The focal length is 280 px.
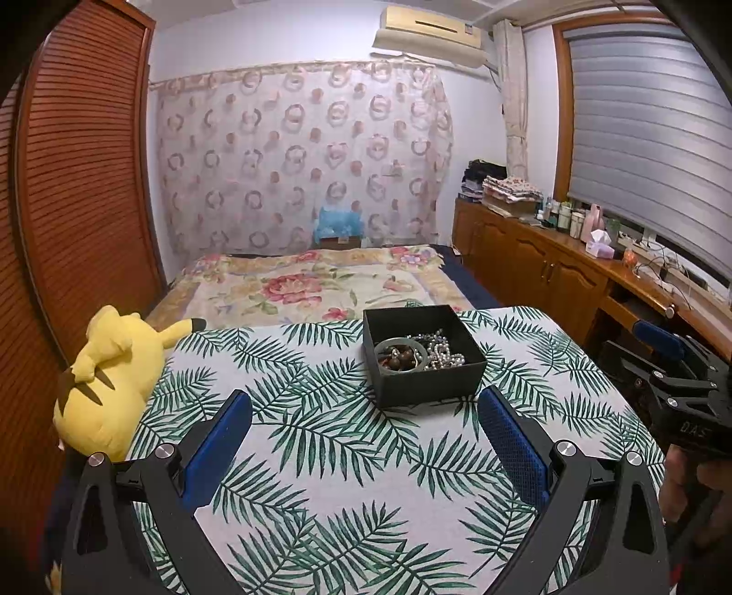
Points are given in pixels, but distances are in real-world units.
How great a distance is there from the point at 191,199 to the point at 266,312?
148.9 cm

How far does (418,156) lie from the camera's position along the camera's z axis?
1.914 meters

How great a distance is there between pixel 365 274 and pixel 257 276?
52.1 cm

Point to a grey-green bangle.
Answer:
(401,354)

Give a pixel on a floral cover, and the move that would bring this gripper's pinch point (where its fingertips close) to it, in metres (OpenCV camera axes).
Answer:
[311, 285], offset (-0.234, -0.147, 1.070)

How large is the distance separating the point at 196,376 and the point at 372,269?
109.4cm

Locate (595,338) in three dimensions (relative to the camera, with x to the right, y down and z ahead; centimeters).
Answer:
(115.6, 13.6, 106.9)

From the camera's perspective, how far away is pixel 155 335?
0.584 meters

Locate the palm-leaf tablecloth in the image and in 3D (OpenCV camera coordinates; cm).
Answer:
(330,440), at (-3.8, 13.6, 27.5)

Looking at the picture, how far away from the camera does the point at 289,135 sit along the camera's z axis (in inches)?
66.59

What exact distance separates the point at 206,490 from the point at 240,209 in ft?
7.162

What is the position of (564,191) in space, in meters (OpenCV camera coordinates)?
(1.386, -0.839, 1.474)

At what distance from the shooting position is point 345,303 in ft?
3.559

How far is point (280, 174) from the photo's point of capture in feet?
5.984

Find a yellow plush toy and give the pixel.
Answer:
(111, 380)

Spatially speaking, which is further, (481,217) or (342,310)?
(481,217)

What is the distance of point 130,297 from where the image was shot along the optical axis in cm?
85.5

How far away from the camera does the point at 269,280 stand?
124.8cm

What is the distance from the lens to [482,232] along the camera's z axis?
188.2cm

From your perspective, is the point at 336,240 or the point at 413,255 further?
the point at 336,240
